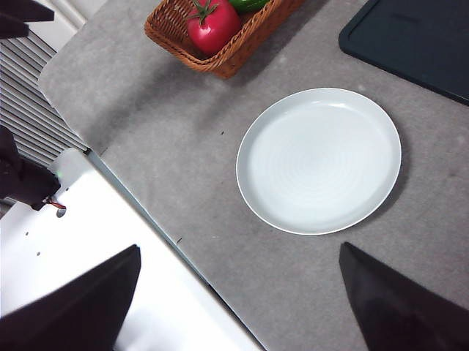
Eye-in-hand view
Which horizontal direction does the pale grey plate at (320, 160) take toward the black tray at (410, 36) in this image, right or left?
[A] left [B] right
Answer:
[B]
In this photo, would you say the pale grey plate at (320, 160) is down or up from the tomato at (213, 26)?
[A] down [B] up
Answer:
[A]
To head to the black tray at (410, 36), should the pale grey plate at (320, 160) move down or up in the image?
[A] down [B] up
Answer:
[B]
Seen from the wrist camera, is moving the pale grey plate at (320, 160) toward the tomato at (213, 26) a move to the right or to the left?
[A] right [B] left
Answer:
[B]
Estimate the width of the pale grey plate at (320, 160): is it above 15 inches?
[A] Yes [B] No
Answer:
[B]
